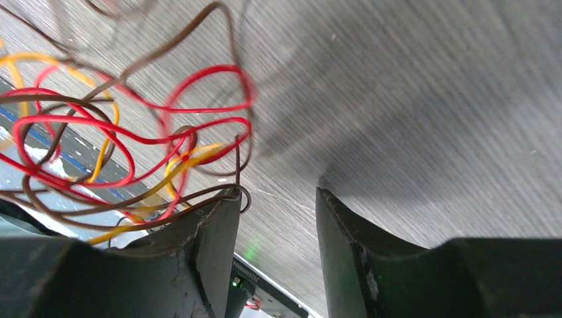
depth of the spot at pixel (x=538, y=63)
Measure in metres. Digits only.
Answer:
0.076
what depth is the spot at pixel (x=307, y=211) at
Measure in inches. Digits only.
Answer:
6.9
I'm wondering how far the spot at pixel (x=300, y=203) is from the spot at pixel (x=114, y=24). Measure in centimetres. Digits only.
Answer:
13.0
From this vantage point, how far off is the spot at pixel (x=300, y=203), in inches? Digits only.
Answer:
6.7
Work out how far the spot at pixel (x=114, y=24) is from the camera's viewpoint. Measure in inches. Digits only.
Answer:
5.1
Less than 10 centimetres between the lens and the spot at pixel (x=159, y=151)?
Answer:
No.
